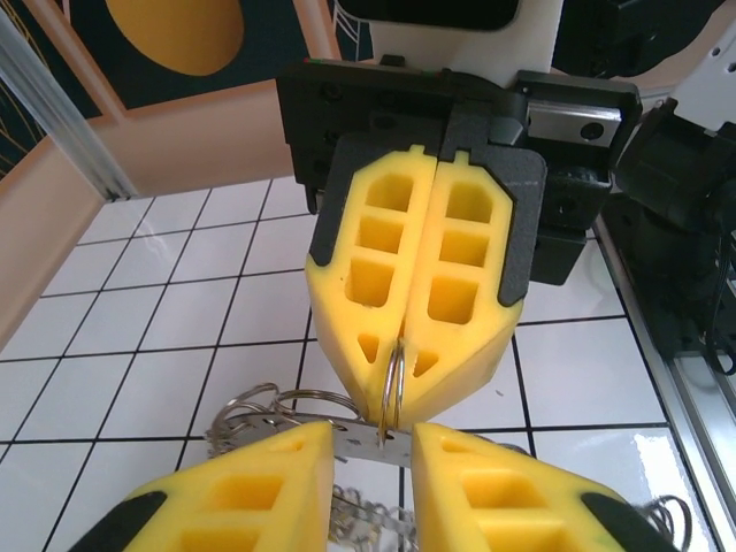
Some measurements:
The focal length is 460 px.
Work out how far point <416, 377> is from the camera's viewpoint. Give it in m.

~0.10 m

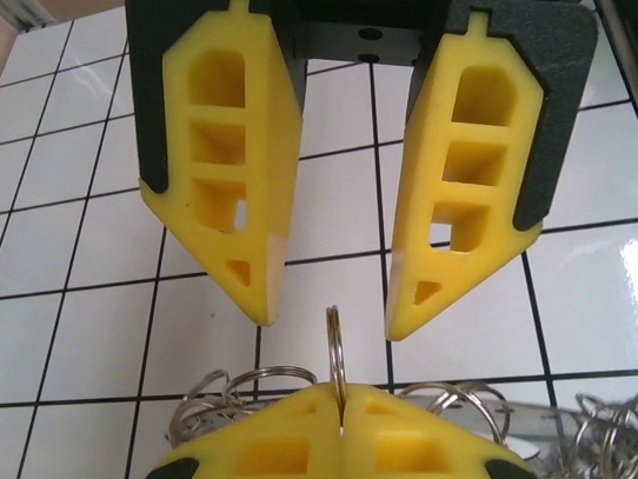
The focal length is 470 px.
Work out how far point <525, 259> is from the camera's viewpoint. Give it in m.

~0.32 m

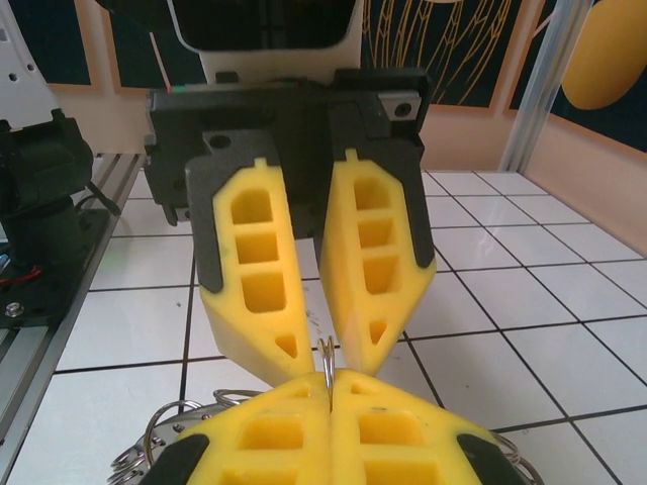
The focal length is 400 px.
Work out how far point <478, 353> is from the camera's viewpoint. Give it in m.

~0.37 m

